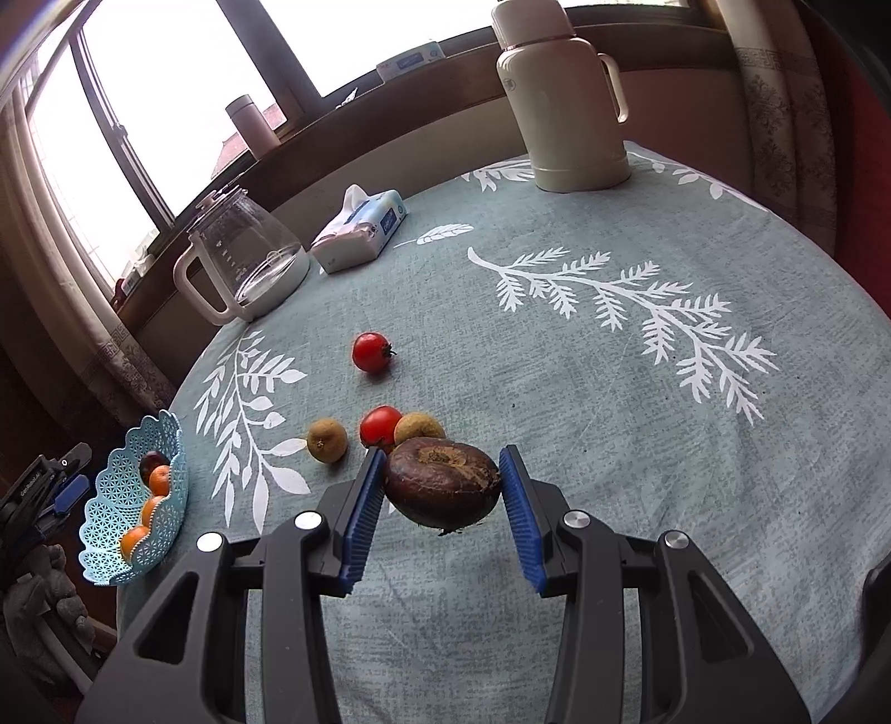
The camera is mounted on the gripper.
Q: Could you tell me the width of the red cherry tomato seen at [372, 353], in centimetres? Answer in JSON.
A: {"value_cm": 3.0}
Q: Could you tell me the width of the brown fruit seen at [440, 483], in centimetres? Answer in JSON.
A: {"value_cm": 3.8}
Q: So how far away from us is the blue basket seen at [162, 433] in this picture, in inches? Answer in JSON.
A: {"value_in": 11.5}
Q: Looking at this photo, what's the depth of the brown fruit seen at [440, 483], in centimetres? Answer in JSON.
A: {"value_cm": 10.1}
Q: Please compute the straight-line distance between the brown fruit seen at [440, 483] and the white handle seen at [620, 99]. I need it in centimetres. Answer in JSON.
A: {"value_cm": 46.6}
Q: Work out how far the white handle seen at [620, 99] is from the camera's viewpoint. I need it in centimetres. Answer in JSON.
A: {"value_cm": 28.4}
